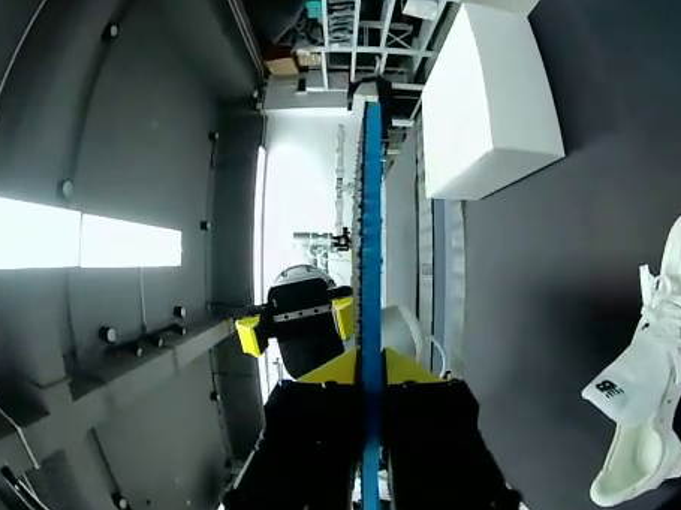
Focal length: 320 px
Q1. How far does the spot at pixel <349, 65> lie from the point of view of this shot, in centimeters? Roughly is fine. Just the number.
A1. 419

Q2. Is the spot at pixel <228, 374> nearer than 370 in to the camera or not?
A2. Yes.

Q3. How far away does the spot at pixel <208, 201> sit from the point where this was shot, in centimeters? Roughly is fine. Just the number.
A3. 458

